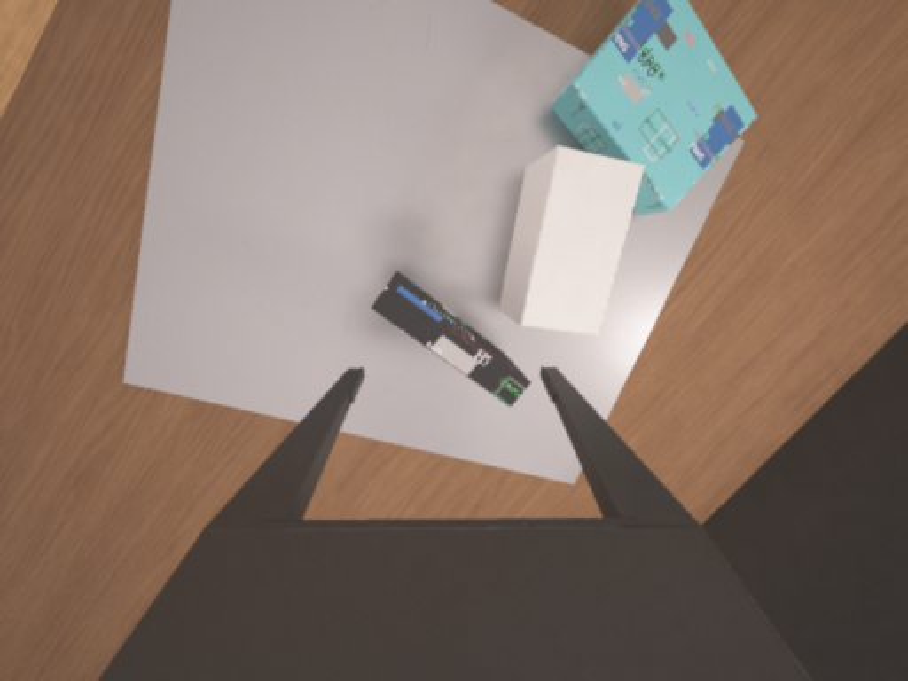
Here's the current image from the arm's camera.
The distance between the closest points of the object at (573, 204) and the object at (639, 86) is 9mm.
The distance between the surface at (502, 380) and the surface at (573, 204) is 109mm.
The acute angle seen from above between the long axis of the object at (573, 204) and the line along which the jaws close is 81°.
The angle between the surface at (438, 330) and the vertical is 89°.
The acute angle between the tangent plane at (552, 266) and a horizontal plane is 0°.
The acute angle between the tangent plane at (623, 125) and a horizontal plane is 0°.
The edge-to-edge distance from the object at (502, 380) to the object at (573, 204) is 23mm.
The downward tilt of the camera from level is 72°.
